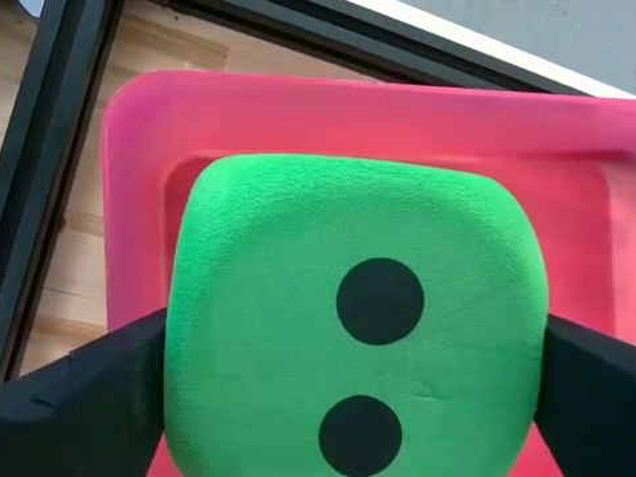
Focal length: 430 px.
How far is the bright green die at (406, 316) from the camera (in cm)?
8.7
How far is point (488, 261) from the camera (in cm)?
8.5
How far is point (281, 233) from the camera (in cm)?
8.2
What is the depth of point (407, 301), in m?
0.084
